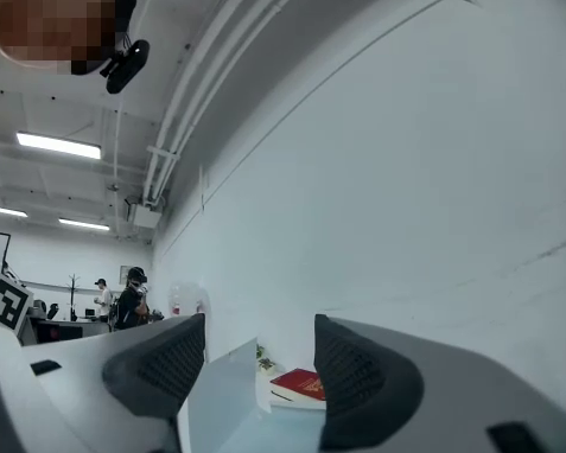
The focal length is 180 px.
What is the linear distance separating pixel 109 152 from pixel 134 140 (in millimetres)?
542

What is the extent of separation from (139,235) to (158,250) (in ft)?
4.008

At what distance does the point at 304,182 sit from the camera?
33.90 inches

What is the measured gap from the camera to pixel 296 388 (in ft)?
1.644

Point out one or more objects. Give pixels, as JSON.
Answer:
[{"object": "box", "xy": [259, 438]}]

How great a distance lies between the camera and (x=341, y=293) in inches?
25.30

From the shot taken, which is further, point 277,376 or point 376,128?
point 277,376

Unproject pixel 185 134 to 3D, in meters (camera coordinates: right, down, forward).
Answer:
(-0.951, -0.935, 1.507)

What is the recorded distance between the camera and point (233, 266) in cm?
118.7

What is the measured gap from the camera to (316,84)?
883 mm

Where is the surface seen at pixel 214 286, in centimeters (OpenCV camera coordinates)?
(-54.9, 49.1, 133.4)

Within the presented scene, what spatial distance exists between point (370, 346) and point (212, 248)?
1.543 metres

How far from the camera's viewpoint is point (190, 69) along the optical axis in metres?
0.968

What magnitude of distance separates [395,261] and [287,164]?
710 mm

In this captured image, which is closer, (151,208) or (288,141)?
(288,141)

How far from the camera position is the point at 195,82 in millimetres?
1287

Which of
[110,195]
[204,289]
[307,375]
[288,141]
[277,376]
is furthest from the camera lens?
[110,195]

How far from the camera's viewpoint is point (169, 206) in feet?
10.080
